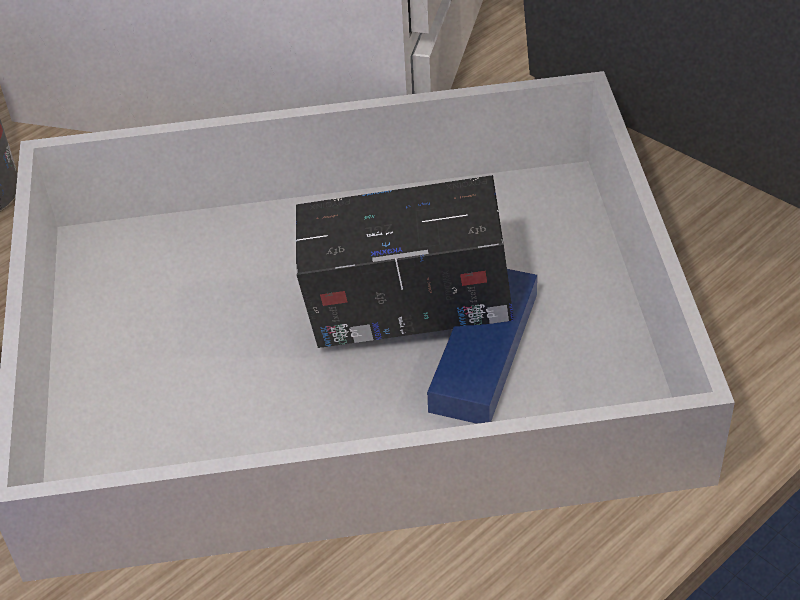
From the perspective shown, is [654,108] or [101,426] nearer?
[101,426]

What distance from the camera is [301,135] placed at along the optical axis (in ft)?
3.102

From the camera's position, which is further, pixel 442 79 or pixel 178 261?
pixel 442 79

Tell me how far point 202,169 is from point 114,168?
0.060 metres

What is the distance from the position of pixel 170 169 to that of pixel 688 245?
0.358m

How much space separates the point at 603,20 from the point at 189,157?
0.302 meters

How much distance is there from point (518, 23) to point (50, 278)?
1.444ft

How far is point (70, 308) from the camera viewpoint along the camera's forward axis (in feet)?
3.013

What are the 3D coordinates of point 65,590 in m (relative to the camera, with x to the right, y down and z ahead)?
(-0.187, 0.162, 0.770)

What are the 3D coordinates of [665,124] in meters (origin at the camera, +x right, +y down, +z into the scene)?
(0.191, -0.126, 0.991)

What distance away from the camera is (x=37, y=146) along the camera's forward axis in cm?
92.4

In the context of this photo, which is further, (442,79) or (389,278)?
(442,79)

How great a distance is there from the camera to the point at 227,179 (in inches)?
37.98

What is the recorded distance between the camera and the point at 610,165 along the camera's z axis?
36.56 inches

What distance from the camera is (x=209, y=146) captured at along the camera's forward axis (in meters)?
0.942

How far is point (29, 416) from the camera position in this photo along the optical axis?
0.805 meters

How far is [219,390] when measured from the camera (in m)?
0.863
